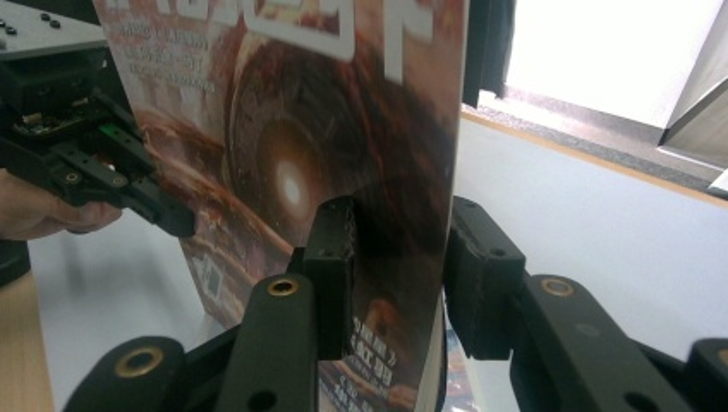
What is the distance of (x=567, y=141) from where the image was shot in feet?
5.327

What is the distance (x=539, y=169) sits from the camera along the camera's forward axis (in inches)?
16.08

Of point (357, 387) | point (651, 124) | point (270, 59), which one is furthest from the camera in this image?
point (651, 124)

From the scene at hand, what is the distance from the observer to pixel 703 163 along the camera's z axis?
1404mm

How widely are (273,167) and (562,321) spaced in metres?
0.101

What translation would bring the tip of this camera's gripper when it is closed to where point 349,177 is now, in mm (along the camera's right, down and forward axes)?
(-12, -14, -17)

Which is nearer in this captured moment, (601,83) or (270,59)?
(270,59)

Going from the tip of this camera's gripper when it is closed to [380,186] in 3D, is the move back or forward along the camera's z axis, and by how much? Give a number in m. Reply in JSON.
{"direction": "back", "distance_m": 0.023}

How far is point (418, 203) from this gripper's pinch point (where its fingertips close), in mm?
30

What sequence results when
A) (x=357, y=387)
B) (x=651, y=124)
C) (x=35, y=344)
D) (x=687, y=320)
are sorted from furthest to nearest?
1. (x=651, y=124)
2. (x=35, y=344)
3. (x=687, y=320)
4. (x=357, y=387)

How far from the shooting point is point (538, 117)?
1766 millimetres

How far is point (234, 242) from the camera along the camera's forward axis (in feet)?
0.640

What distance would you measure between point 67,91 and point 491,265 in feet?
0.840

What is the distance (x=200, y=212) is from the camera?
0.209 m

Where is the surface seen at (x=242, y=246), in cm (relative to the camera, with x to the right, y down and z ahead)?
(-6.1, 2.1, 19.1)

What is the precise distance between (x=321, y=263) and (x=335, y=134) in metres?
0.036

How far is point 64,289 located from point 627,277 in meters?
0.485

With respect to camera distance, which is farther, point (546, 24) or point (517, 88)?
point (517, 88)

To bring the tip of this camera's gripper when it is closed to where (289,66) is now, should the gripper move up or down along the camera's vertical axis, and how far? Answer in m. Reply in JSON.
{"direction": "up", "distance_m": 0.042}

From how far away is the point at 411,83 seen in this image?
73 millimetres

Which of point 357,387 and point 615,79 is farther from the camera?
point 615,79

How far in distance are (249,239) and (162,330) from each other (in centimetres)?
17.4

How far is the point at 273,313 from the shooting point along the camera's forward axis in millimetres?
62

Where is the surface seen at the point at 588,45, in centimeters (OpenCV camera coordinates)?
(92.4, -65.8, 152.3)

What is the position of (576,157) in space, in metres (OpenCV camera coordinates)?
(0.244, -0.055, 0.426)

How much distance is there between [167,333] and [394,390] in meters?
0.238

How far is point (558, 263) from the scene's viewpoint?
306 mm
